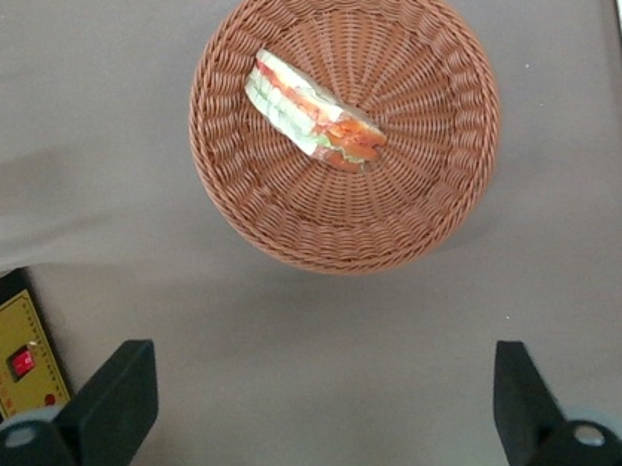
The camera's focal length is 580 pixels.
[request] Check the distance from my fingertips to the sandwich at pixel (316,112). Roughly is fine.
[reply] About 33 cm
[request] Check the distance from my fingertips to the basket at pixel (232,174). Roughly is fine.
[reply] About 43 cm
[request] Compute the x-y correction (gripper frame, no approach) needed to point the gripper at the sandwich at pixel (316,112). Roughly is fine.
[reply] Left by 3 cm and up by 4 cm
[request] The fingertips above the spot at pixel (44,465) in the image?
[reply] Yes
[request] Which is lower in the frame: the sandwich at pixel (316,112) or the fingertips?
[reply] The fingertips
